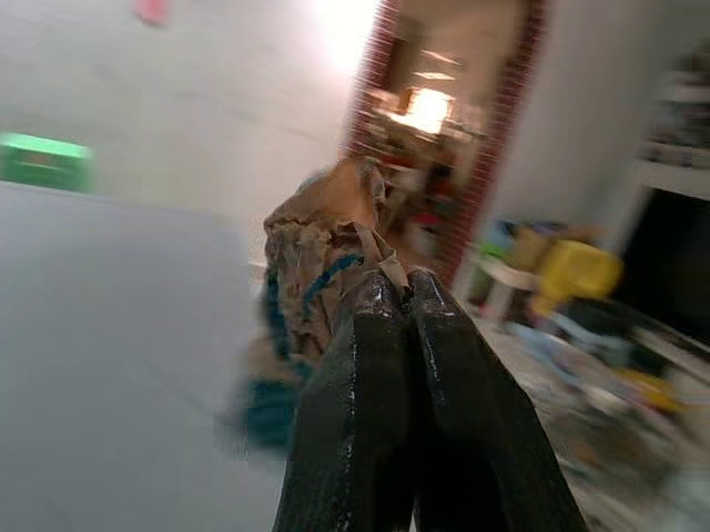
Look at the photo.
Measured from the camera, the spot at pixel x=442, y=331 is 7.0 cm away.
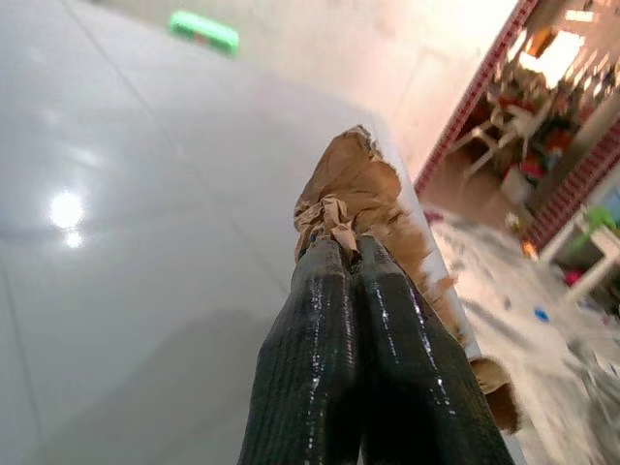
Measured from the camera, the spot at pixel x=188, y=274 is 19.2 cm away.
